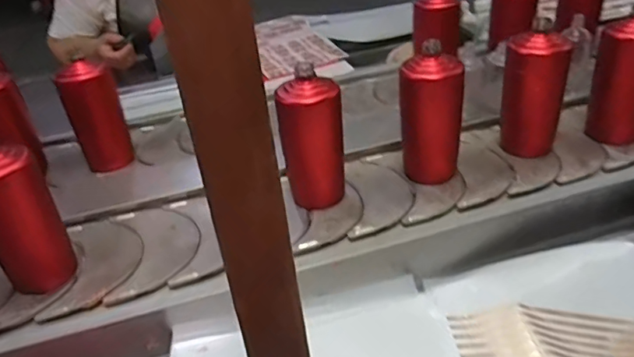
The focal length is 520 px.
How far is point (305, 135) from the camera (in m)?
0.650
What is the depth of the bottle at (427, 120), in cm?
70.2
